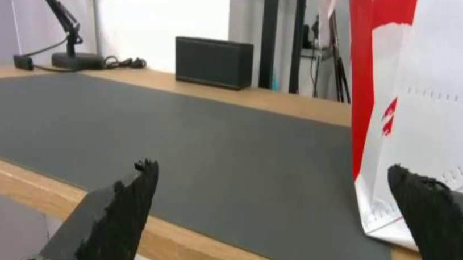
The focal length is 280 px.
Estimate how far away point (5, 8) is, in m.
1.066
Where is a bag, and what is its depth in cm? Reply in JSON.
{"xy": [436, 30], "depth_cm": 20.1}
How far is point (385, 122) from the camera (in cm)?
23.1
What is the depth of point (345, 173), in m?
0.384
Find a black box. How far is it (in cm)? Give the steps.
Position in the image: (220, 63)
Edge pixels: (175, 58), (252, 67)
Span in pixels = sqrt((252 - 175)^2 + (67 - 58)^2) = 78 px
Real span ≈ 22.4 cm
Depth = focal length * real span / span in pixels = 280 * 22.4 / 78 = 80.4 cm
